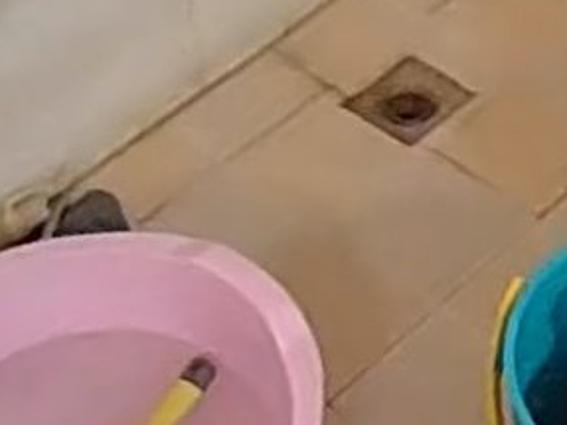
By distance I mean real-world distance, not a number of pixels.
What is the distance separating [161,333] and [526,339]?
1.108ft

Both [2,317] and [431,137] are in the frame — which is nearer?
[2,317]

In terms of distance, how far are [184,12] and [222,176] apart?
0.17m

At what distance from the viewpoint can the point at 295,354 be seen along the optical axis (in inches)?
40.47

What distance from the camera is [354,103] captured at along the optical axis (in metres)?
1.49

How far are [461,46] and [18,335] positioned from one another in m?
0.66

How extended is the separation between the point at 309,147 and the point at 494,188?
0.21 meters

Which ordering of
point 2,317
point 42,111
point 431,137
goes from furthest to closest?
point 431,137 > point 42,111 > point 2,317

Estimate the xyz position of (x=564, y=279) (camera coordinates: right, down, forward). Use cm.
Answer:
(20.4, 4.9, 97.0)

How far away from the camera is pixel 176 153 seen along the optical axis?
1.43m

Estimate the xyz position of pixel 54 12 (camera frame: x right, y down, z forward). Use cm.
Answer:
(-21.1, -18.4, 126.2)

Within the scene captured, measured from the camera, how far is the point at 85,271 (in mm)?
1136

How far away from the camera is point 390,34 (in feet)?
5.06

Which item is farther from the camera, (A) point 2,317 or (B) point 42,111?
(B) point 42,111

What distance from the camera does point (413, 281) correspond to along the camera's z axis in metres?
1.29

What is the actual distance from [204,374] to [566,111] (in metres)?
0.52

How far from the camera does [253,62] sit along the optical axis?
1492 millimetres

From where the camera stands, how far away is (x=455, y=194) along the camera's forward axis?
4.499ft

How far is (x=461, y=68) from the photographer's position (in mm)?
1508

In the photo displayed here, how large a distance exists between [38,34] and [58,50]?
32mm

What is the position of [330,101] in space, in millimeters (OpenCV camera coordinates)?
(53, -122, 1494)

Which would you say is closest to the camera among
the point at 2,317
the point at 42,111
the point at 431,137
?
the point at 2,317
